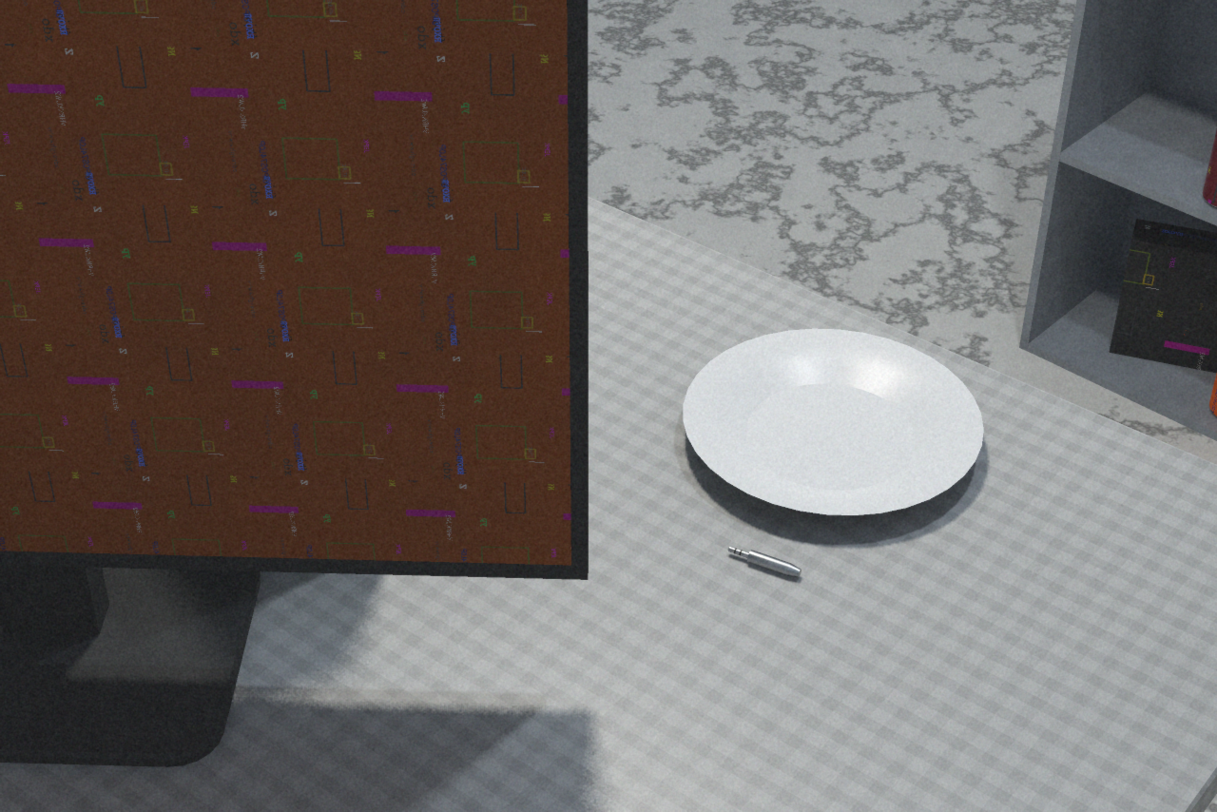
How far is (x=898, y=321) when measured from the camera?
2867 millimetres

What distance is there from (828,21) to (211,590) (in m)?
2.637

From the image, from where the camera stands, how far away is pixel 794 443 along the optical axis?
1.287 meters

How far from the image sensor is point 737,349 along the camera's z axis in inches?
52.80

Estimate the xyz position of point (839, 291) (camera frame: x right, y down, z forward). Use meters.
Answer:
(0.339, -0.168, 2.926)

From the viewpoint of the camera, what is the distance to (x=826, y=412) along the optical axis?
131.3cm

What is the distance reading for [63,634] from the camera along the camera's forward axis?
1.137 meters

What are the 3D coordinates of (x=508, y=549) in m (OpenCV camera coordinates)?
(-0.054, 0.077, 1.074)

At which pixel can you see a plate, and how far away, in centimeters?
(833, 421), 130.5 centimeters

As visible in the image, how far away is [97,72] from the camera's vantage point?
90.1 cm

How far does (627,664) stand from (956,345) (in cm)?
177.0

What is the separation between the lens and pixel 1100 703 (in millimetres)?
1114

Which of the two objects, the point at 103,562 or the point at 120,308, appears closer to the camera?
the point at 120,308

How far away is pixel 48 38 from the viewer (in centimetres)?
89.1

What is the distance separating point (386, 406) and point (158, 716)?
0.227 m

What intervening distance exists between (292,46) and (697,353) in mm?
535

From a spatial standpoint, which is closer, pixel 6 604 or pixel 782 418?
pixel 6 604
